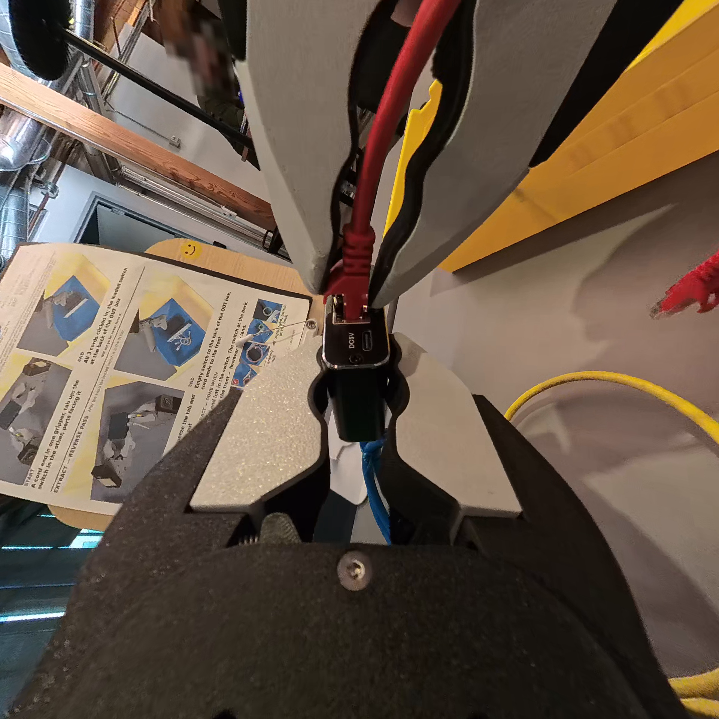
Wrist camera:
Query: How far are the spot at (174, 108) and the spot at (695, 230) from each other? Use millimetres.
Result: Around 6140 millimetres.
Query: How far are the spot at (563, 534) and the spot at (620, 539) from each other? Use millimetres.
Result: Around 187 millimetres.
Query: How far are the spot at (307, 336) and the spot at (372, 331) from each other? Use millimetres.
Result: Around 272 millimetres.
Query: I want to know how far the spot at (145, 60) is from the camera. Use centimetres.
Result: Around 423.7 centimetres.
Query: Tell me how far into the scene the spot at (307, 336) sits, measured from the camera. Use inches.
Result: Around 14.3 inches.
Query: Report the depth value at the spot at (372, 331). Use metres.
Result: Around 0.101 metres.
